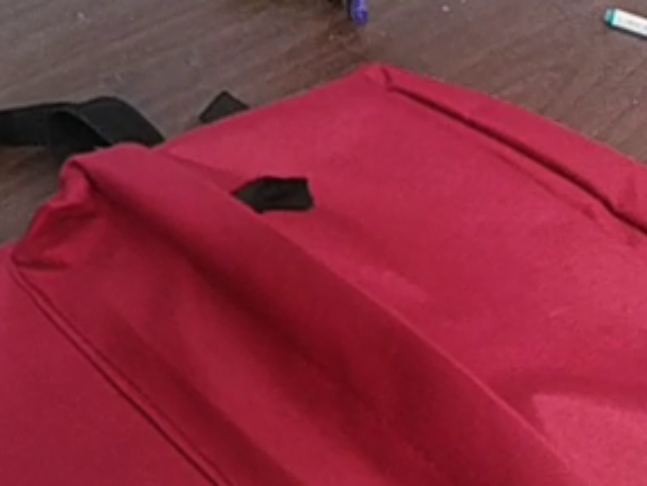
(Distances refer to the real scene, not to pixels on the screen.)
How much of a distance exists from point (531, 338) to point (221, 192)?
0.361 feet

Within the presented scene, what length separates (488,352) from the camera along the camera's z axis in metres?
0.23

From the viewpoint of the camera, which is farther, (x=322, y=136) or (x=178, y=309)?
(x=322, y=136)

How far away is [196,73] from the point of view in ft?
1.56

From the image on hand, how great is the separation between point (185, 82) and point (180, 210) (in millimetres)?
286

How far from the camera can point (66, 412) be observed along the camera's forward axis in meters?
0.20

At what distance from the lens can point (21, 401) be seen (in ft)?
0.64

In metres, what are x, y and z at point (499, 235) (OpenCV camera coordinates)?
(0.064, -0.003, 0.270)

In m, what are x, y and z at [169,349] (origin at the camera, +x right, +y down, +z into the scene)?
(-0.043, 0.030, 0.206)

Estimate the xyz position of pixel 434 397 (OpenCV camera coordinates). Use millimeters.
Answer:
(26, 36, 173)

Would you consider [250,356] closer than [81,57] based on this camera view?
Yes

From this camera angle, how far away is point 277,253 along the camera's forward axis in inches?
7.49

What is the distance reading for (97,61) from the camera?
0.48 meters

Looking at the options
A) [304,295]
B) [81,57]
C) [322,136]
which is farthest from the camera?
[81,57]

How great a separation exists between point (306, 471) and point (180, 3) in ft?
1.46

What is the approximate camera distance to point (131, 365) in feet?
0.68

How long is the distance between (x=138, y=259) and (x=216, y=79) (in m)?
0.28

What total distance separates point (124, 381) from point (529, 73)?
391 millimetres

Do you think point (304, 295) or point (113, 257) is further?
point (113, 257)

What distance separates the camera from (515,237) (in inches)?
10.66

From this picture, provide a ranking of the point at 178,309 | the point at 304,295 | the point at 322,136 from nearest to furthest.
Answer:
1. the point at 304,295
2. the point at 178,309
3. the point at 322,136

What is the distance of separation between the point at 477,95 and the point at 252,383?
21.0cm

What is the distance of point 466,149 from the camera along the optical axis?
0.989 ft
